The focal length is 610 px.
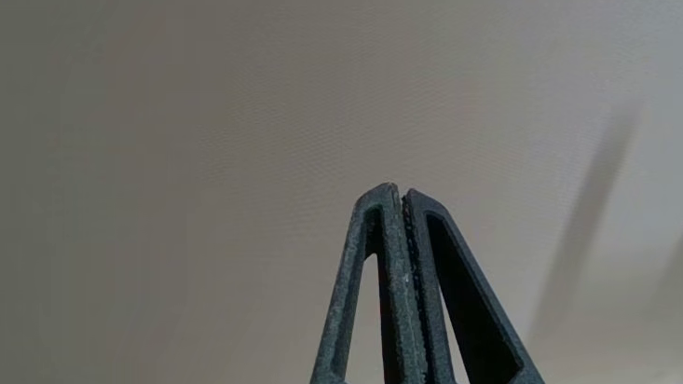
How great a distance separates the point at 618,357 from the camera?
2.255 ft

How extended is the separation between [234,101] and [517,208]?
0.866 ft

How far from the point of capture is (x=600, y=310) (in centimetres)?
63.4

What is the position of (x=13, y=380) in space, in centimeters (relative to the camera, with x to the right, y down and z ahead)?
(-35.4, 20.4, 64.1)

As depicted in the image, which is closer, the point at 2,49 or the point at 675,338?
the point at 2,49

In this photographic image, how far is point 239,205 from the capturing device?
51.9cm

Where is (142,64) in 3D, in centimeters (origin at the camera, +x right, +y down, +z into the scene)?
(-14.3, -9.0, 43.9)

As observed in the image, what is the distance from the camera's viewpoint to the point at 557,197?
0.537 m

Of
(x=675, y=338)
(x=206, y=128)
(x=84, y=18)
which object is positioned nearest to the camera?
(x=84, y=18)

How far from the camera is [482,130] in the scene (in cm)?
49.0

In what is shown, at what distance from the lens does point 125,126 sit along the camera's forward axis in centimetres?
46.8

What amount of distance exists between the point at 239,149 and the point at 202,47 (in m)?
0.087

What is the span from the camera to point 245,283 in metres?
0.575

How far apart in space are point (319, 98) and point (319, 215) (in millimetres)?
113

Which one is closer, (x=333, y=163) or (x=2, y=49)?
(x=2, y=49)

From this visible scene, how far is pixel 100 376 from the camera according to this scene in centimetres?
64.5

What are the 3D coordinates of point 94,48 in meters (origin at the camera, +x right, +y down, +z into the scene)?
(-0.173, -0.100, 0.430)

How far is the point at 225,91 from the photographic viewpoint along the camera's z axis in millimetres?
456

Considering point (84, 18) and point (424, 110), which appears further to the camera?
point (424, 110)

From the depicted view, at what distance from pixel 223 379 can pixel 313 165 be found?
0.989ft

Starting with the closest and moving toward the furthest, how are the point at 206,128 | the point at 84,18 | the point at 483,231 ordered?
the point at 84,18 → the point at 206,128 → the point at 483,231

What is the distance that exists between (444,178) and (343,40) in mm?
151

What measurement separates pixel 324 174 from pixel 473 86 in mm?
138
